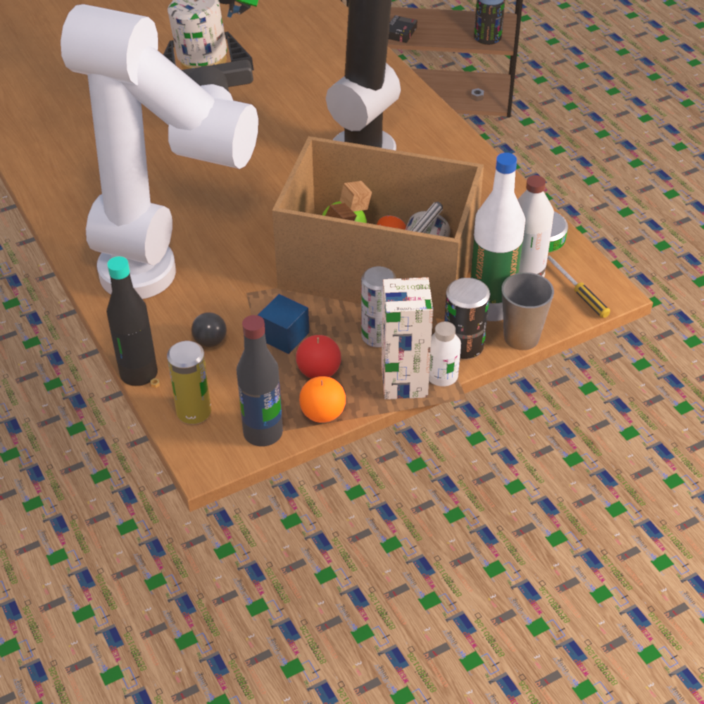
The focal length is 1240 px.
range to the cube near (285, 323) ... 194 cm
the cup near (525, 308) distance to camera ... 189 cm
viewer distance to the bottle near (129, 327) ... 183 cm
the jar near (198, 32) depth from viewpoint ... 206 cm
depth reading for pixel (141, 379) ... 192 cm
